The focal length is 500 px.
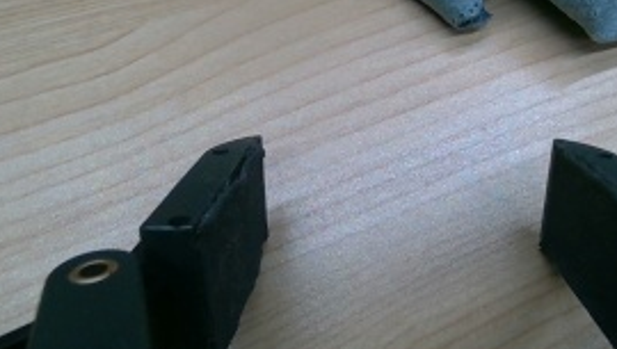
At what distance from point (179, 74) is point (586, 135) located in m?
0.104

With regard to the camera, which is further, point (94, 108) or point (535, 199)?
point (94, 108)

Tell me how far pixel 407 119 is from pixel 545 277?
47 millimetres

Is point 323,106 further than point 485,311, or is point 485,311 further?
point 323,106

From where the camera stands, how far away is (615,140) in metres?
0.113

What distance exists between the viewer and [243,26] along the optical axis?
13.9 cm

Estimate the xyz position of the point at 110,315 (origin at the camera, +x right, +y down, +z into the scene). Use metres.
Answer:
(-0.021, 0.015, 0.058)

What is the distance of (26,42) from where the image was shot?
142mm

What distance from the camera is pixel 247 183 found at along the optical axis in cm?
8.3

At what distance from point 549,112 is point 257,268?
0.261 ft

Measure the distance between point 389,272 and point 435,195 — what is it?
2.1 cm

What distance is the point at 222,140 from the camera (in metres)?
0.122

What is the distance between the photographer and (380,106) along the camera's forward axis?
4.83 inches

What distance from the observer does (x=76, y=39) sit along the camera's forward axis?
141 mm

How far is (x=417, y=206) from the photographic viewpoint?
11.0 cm

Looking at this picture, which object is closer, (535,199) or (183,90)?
(535,199)

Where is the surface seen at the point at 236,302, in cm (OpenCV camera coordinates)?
(-1.1, 2.0, 7.9)

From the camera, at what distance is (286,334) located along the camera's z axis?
0.100 m

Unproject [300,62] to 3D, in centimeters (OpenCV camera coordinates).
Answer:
(-0.2, -3.0, 13.1)

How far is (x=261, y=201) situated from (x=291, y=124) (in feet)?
0.121
